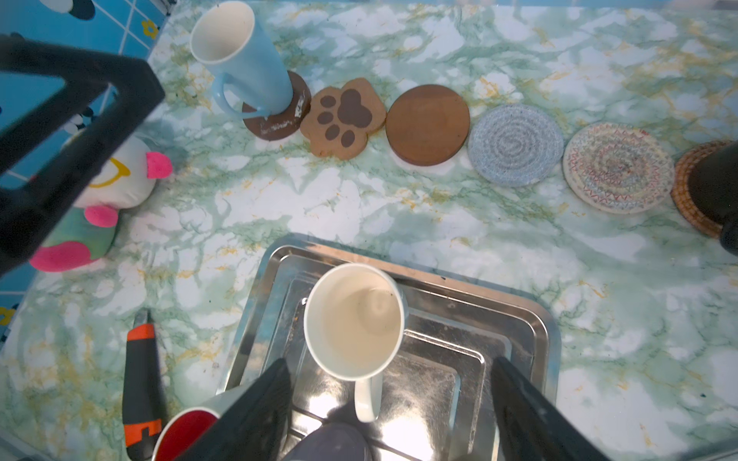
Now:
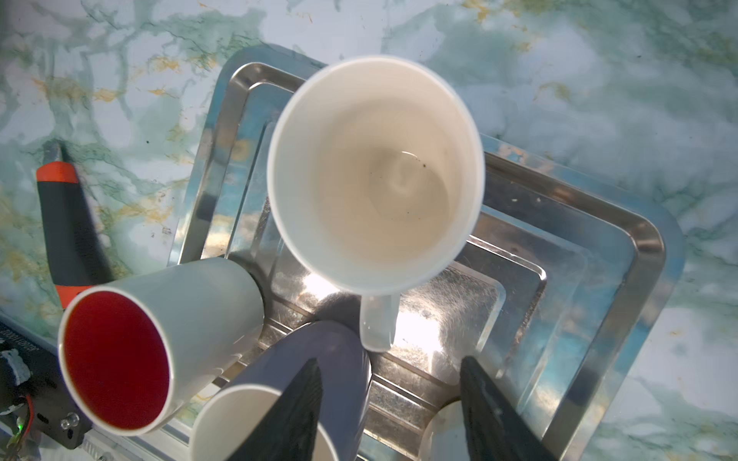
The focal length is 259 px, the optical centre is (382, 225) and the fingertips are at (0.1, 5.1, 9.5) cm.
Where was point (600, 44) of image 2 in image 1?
[477, 214]
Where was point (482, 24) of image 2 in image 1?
[413, 210]
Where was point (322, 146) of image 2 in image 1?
[327, 301]
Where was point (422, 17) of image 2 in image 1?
[380, 210]
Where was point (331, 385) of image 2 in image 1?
out of view
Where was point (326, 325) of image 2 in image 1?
[334, 426]
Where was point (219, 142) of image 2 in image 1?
[260, 296]
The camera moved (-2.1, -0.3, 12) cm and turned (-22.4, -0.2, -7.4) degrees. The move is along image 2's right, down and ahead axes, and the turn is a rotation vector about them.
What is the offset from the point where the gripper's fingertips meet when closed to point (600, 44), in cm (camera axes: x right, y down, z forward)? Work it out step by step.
Same point in image 1: (477, 214)
Lens distortion: small
Corrected for the turn = (477, 214) rotated by (22.4, 0.2, 7.4) degrees = (494, 120)
Shift in x = 494 - 600 = -106 px
Pixels from centre = 494 - 382 = 112 px
Depth = (focal length × move right - pixels from centre × move ahead) / shift = (259 × (-2.1) - 112 × 12) / (-106) = (-543.9 - 1344) / (-106) = -1887.9 / (-106) = 17.8 cm
Right of the camera ≈ 15.0 cm
Down from the camera ≈ -11.7 cm
Offset = (right, down, depth) - fingertips = (15.0, -11.7, 17.8) - (0.1, 5.1, 9.5) = (14.9, -16.8, 8.3) cm
Would closing now pinch that exact spot? no
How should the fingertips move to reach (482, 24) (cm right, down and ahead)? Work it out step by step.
Same point in image 1: (413, 210)
Lens distortion: small, but non-square pixels can throw off triangulation
Estimated depth ≈ 18.5 cm
Right of the camera ≈ 7.1 cm
Down from the camera ≈ -13.5 cm
Offset = (right, down, depth) - fingertips = (7.1, -13.5, 18.5) - (0.1, 5.1, 9.5) = (7.0, -18.6, 9.0) cm
Would closing now pinch that exact spot? no
